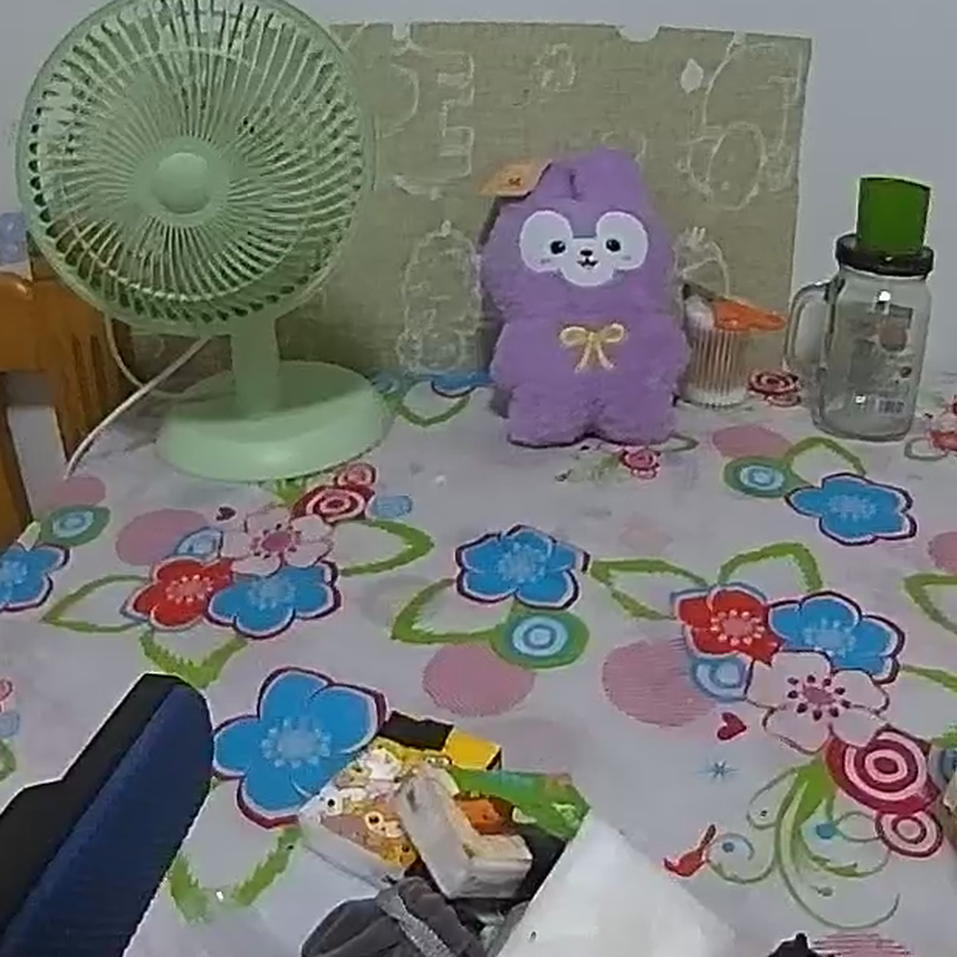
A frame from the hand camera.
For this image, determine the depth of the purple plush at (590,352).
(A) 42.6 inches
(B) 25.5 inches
B
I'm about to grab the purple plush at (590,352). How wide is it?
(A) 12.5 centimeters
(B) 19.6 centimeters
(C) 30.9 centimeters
A
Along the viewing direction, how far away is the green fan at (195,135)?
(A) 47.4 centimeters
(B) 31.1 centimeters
A
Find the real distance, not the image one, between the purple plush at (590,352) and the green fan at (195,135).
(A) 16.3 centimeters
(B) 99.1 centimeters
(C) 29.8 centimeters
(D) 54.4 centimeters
C
